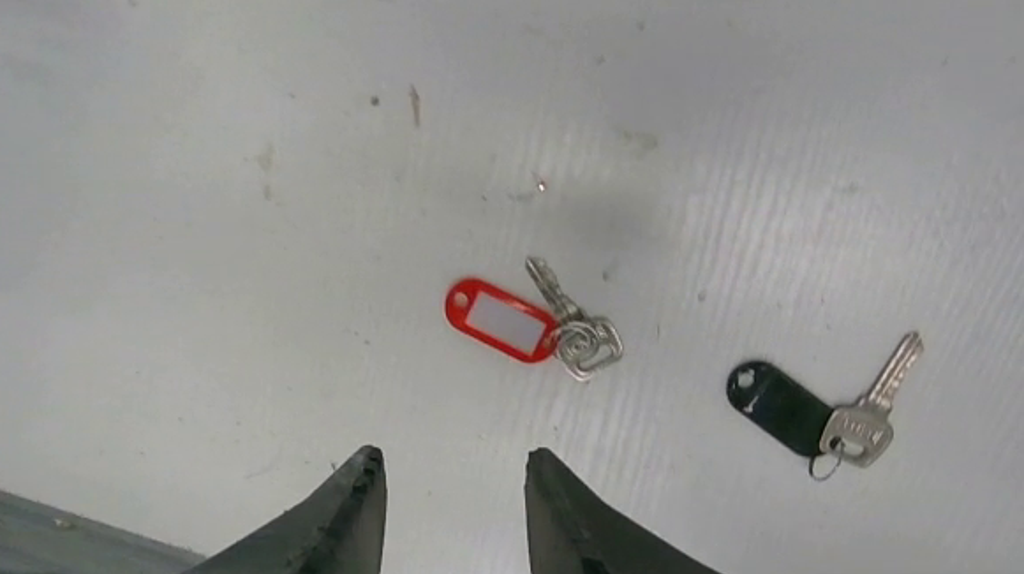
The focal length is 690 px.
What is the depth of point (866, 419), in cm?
25.7
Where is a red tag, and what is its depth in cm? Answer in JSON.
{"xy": [482, 310], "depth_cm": 27.9}
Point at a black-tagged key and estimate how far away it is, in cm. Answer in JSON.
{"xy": [764, 393], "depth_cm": 26.2}
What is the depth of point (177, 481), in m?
0.343
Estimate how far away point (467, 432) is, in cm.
29.8
